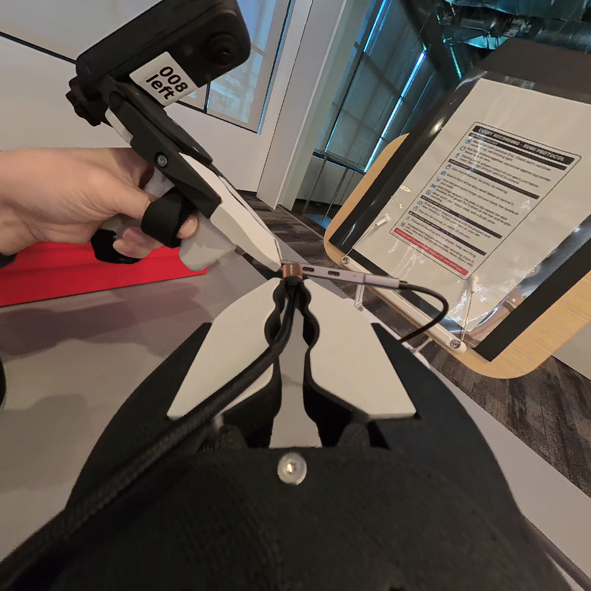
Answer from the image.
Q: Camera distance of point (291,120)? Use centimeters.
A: 296.2 centimeters
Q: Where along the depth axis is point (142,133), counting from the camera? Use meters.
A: 0.138 meters
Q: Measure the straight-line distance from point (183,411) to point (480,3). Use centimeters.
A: 427.3 centimeters
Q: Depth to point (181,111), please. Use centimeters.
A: 237.8 centimeters
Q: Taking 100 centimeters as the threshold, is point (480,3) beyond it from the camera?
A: Yes
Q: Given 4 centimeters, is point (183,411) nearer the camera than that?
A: No
